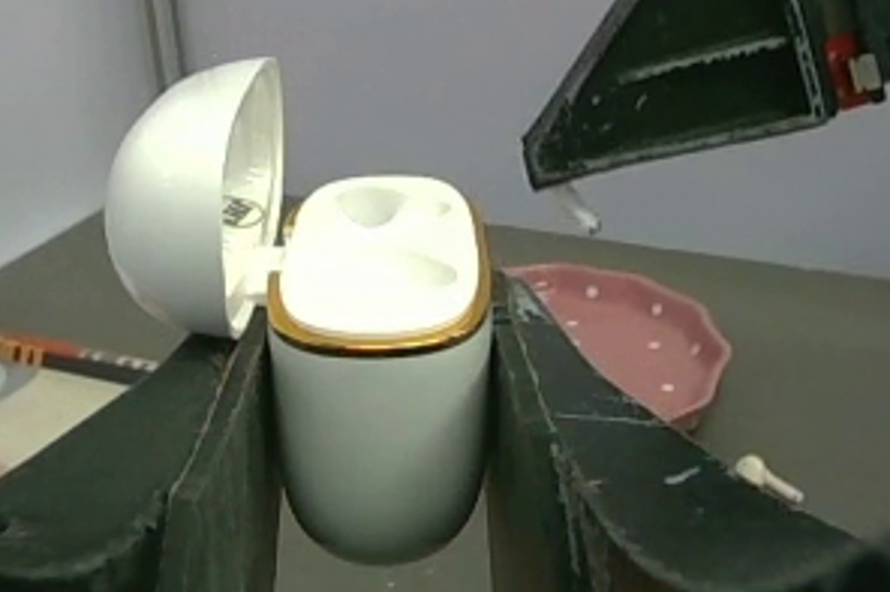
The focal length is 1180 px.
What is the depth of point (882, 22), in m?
0.299
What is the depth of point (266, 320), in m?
0.127
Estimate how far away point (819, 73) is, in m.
0.308
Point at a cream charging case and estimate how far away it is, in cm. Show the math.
Location: (377, 289)
Opposite edges: (179, 86), (478, 489)
Apparent size = √((478 - 179)² + (489 - 86)²) = 502 px
Real size ≈ 5.1 cm
Distance from the camera = focal length × real size / apparent size = 1180 × 5.1 / 502 = 12.0 cm
